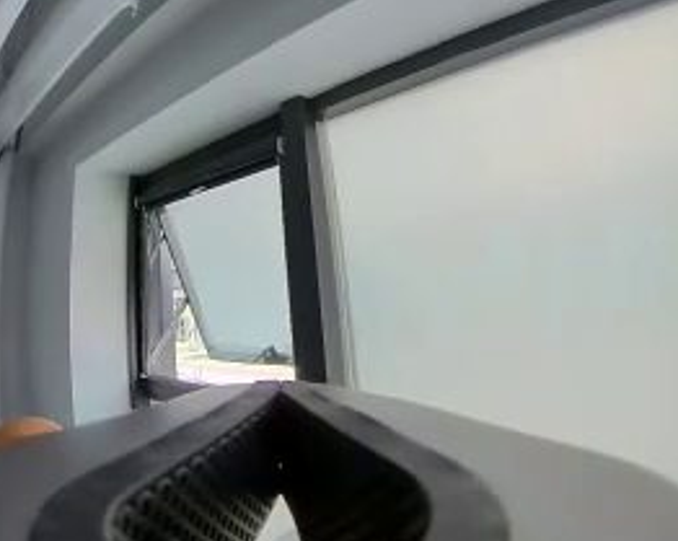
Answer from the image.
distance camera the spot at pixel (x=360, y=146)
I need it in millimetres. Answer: 1021 millimetres
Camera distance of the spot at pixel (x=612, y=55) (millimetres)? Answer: 698 millimetres
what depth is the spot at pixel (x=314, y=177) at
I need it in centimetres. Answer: 101.8 centimetres
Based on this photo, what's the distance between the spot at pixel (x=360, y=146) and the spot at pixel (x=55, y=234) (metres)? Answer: 1.283 metres
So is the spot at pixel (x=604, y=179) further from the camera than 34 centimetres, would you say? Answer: Yep
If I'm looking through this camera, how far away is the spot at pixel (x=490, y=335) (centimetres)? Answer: 87.8 centimetres
